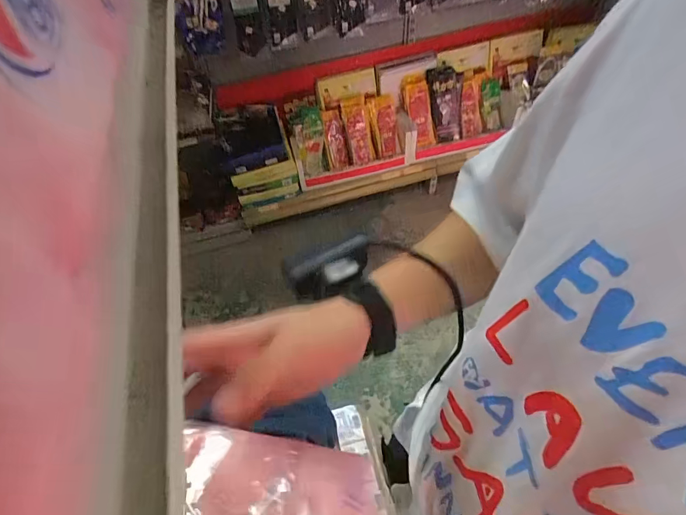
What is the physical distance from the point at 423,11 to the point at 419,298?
1.551m

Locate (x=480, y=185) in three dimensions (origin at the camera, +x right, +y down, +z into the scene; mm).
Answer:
(118, -62, 364)

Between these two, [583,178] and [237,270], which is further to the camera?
[237,270]

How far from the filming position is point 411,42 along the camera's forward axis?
1.698 metres

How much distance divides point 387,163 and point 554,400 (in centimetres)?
169.5

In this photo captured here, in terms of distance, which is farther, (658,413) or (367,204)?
(367,204)

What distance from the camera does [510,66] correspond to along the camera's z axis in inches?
71.21

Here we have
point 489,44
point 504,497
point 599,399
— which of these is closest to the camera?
point 599,399

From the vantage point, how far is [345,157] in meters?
1.846

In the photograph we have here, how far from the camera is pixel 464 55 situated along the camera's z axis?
69.30 inches

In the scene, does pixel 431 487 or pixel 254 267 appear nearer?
pixel 431 487

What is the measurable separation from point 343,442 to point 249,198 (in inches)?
44.84

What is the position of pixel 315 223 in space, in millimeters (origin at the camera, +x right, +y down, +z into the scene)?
(-133, -160, 1950)

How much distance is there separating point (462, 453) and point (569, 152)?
22.9cm

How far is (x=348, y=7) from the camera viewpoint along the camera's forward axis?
1406 mm

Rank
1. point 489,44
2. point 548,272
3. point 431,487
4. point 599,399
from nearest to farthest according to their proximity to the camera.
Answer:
point 599,399 → point 548,272 → point 431,487 → point 489,44

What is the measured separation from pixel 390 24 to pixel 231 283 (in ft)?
4.227

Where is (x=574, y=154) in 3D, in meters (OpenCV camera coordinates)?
(0.131, -0.059, 0.242)

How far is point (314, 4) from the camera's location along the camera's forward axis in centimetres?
142.0

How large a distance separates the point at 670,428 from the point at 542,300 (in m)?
0.079

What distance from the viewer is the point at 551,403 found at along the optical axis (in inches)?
9.34

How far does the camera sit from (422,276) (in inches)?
13.91

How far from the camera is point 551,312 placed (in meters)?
0.232
